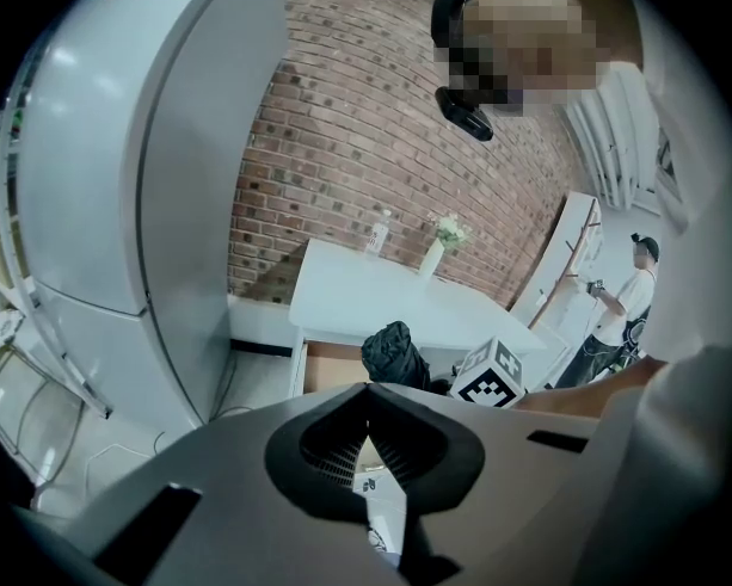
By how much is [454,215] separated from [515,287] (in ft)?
3.67

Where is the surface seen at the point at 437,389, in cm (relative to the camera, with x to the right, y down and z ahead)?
(12.0, 16.1, 27.1)

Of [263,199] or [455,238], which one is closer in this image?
[263,199]

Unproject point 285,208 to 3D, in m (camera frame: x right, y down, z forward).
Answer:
(-0.335, -0.359, 0.686)

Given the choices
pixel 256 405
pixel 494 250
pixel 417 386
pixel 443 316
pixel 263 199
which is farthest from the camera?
pixel 494 250

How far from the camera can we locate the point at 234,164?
456 mm

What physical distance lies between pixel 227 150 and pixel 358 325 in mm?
629

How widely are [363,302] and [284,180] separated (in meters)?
0.61

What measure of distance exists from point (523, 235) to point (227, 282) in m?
1.93

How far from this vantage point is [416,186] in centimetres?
76.8

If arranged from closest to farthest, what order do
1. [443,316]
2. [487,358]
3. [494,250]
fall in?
[487,358] < [443,316] < [494,250]

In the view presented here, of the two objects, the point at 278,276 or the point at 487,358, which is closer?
the point at 487,358

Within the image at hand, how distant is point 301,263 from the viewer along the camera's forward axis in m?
0.82

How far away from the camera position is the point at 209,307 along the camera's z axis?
550 millimetres

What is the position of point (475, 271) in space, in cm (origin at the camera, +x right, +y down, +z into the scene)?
(74.7, -14.7, 112.7)

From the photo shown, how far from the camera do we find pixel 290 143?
22.11 inches

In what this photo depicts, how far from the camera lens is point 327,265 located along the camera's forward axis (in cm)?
56.0

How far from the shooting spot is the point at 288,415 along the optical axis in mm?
61

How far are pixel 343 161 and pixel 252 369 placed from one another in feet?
3.67

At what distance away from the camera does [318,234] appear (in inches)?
30.64

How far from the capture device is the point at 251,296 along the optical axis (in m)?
0.84

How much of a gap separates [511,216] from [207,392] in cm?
191.1

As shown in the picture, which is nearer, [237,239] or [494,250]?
[237,239]
